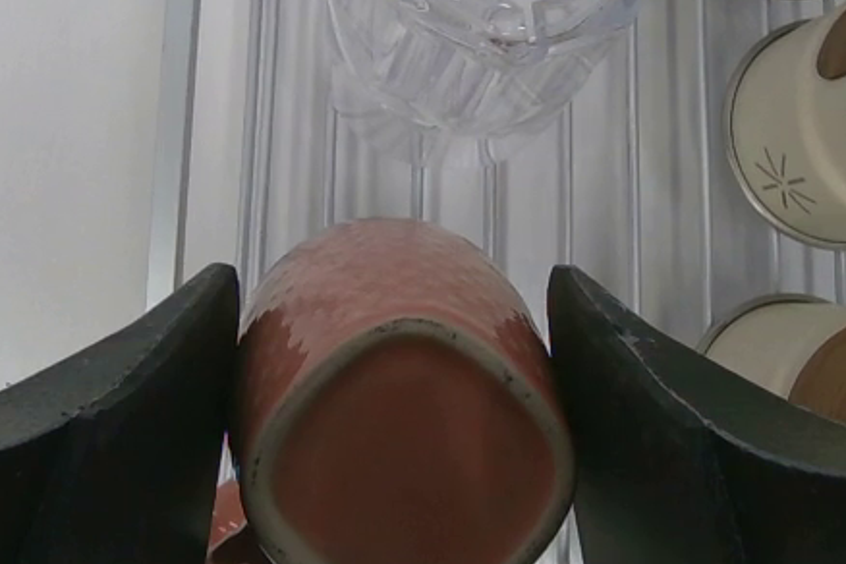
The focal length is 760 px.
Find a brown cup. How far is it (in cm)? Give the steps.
Position in the image: (402, 451)
Edge pixels: (237, 468), (552, 389)
Size in the image = √((552 - 237)² + (468 - 389)²) = 325 px
True size ≈ 4.6 cm
Depth = focal length · true size / size in the image = 760 · 4.6 / 325 = 10.8 cm
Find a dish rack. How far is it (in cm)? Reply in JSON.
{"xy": [620, 192], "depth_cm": 28.4}
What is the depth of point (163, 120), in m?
0.178
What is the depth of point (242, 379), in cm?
12.1
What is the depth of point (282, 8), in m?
0.280
